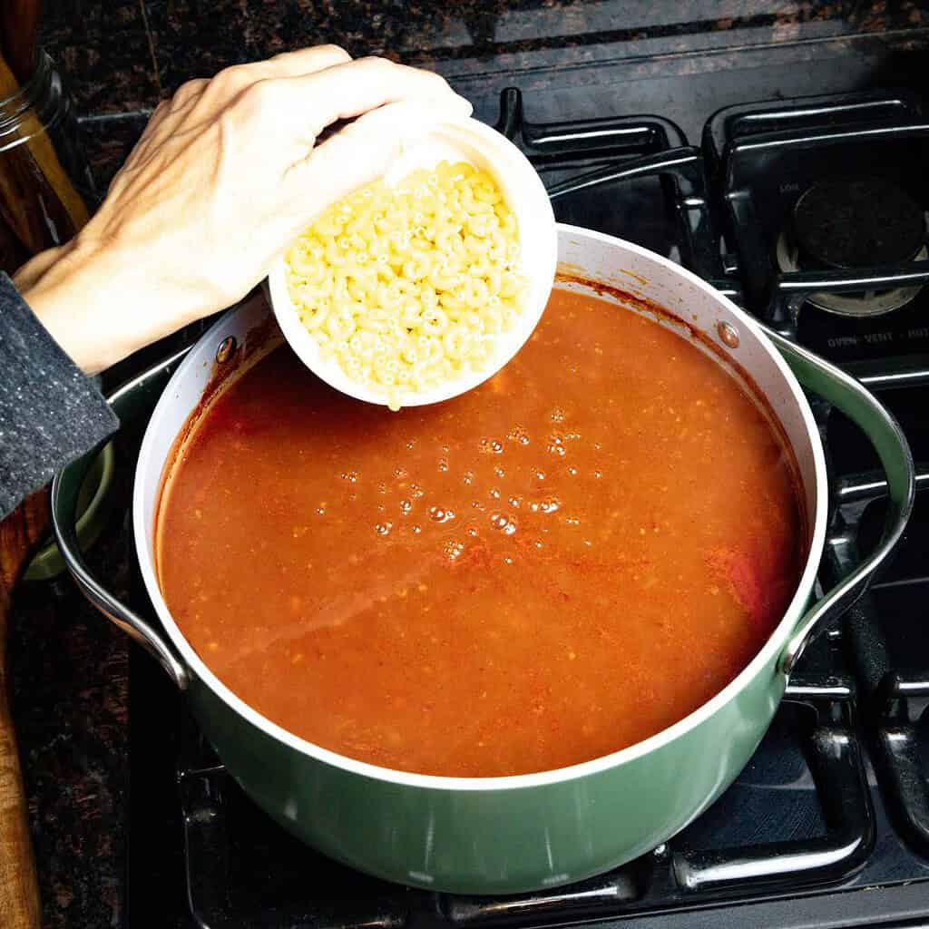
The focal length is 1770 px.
breadth of the green cooking pot near column 520, row 805 - 261 millimetres
width of the white ceramic bowl near column 530, row 227 - 97 millimetres
proximity winner the white ceramic bowl near column 530, row 227 vs the green cooking pot near column 520, row 805 - the green cooking pot
